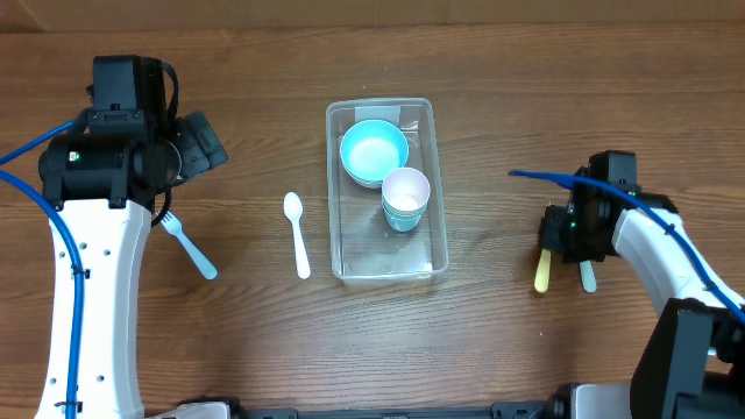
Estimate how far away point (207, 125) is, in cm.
63.2
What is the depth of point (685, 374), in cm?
43.8
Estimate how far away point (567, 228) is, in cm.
77.5
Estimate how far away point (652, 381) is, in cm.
46.5
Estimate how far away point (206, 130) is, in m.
0.63
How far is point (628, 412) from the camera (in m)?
0.54
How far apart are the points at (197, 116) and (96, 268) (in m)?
0.28
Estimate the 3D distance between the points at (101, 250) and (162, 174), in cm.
9.4
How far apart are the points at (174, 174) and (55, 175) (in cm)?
14.2
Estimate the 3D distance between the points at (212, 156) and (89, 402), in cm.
32.2
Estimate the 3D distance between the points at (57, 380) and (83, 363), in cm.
2.1
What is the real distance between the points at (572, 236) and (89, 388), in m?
0.63
